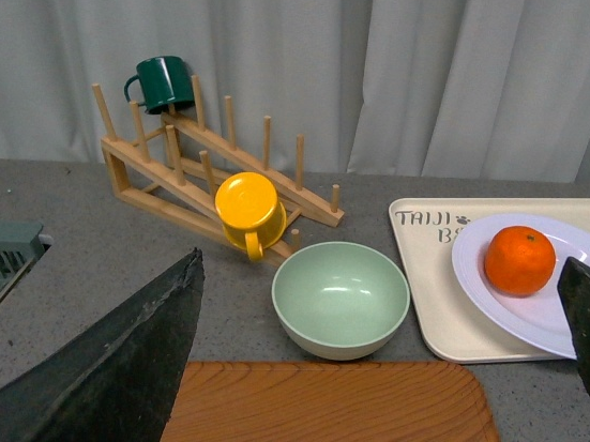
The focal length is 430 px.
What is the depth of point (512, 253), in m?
0.467
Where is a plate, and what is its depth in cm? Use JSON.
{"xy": [534, 318], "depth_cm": 47.3}
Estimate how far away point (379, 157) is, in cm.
70.8
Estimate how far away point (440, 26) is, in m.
0.605
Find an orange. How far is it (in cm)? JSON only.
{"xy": [520, 259], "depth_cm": 46.1}
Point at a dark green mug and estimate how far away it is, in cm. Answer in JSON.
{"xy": [163, 77], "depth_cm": 60.8}
